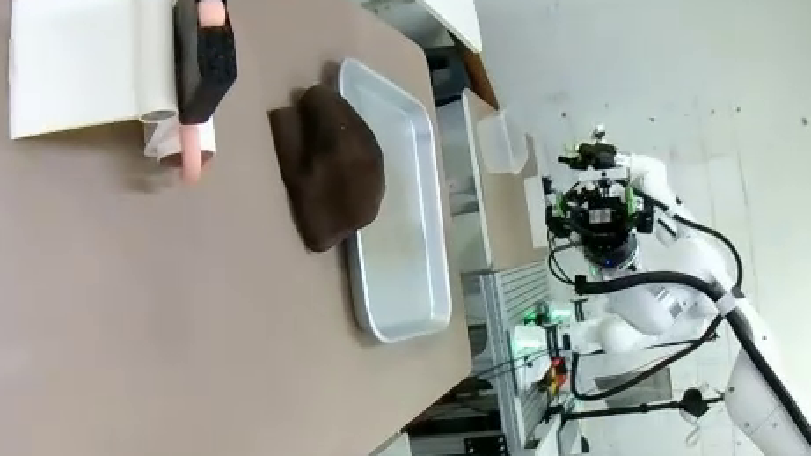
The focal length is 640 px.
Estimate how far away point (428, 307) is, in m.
0.968
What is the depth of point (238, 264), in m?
0.547
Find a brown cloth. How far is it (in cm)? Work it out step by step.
Pixel: (329, 154)
Endpoints: (310, 88), (350, 232)
Span in the image = √((350 − 310)² + (232 − 88)²) = 149 px
True span ≈ 16.1 cm
Distance from the camera = focal length × true span ÷ span in the image = 640 × 16.1 ÷ 149 = 69.2 cm
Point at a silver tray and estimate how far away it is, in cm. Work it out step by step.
Pixel: (396, 257)
Endpoints: (379, 75), (406, 338)
Span in the image = √((406 − 379)² + (338 − 75)²) = 264 px
True span ≈ 36.2 cm
Distance from the camera = focal length × true span ÷ span in the image = 640 × 36.2 ÷ 264 = 87.8 cm
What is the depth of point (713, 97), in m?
3.336
